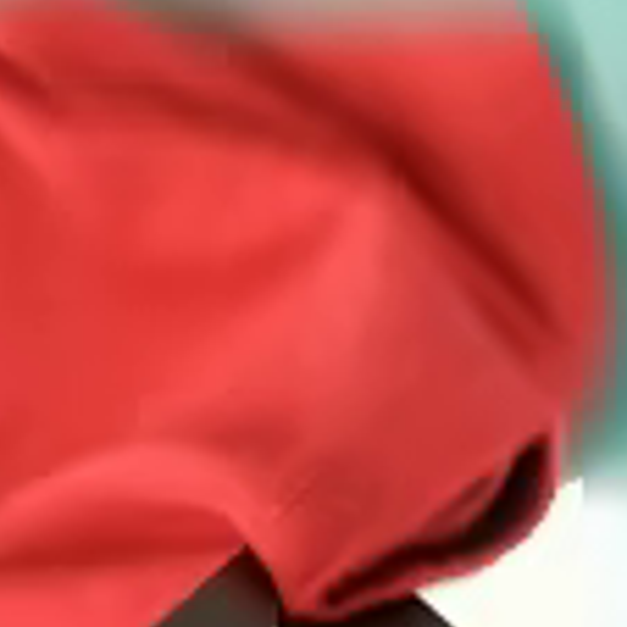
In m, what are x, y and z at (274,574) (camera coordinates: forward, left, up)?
(0.146, 0.004, -0.030)

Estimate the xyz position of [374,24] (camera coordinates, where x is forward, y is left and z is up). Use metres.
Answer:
(0.260, -0.012, 0.058)

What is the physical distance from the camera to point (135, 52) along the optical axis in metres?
0.265

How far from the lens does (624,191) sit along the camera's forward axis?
25.5 centimetres

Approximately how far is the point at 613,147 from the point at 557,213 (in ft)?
0.057

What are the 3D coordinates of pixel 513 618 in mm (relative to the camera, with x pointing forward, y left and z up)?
(265, -41, -64)

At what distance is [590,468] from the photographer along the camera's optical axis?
0.260 m

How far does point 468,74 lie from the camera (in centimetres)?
25.6

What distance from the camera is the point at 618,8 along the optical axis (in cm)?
25.7

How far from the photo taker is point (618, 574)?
0.859ft

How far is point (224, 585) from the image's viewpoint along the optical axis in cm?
14.2

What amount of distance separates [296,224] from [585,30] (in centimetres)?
6.9

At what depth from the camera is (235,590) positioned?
141mm

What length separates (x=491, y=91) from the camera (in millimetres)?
256

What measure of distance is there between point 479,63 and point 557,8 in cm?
1.9
